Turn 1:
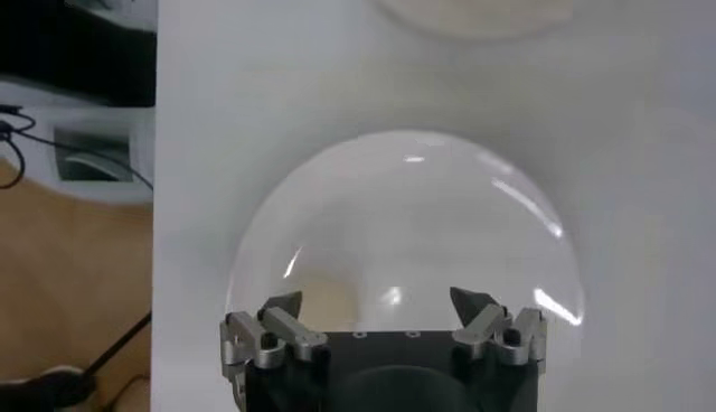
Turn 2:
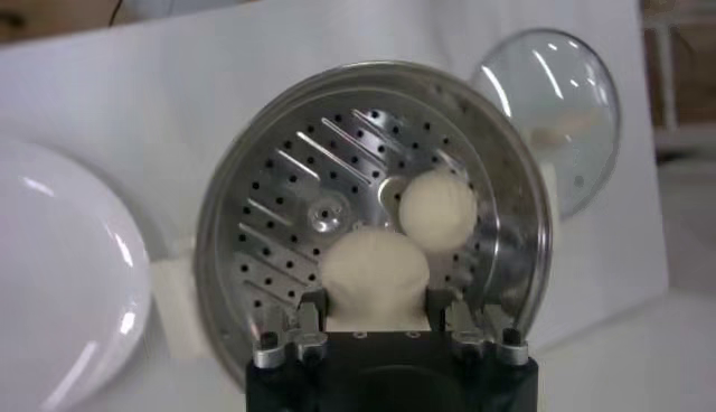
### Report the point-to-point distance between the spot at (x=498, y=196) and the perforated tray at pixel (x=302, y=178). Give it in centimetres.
19.8 centimetres

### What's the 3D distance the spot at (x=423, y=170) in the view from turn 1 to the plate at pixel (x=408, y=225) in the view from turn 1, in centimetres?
5.1 centimetres

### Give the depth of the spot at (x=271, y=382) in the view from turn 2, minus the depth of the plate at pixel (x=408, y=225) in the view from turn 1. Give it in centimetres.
-19.9 centimetres

